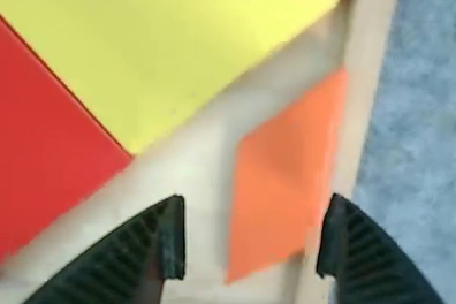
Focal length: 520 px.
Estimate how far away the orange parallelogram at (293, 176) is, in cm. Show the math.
Actual span ≈ 2.8 cm
Opposite edges: (233, 167), (332, 183)
Span in the image = √((332 - 233)² + (183 - 167)²) = 100 px
Depth = focal length × actual span / span in the image = 520 × 2.8 / 100 = 14.6 cm
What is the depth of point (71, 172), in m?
0.145
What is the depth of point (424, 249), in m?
0.158
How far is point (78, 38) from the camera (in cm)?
13.2
